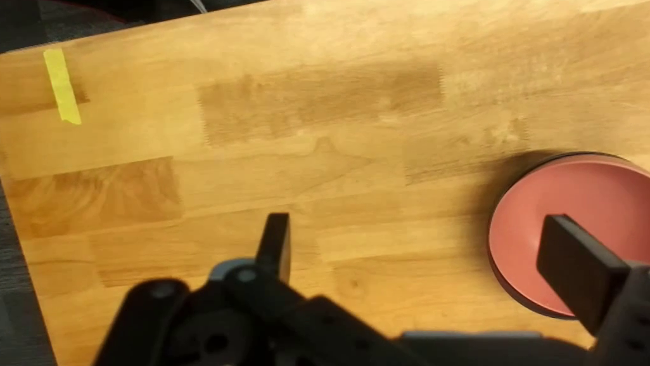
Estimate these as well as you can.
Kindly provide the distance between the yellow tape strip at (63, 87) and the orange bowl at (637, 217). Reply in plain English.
Estimated: 66.1 cm.

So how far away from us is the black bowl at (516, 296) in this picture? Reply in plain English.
48.9 cm or so.

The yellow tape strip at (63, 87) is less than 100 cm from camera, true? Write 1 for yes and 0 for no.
1

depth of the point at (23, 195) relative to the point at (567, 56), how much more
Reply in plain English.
The gap is 11.5 cm.

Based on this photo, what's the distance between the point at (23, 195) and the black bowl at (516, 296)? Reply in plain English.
The distance is about 60.8 cm.

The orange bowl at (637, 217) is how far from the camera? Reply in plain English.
The orange bowl at (637, 217) sits about 48.1 cm away.

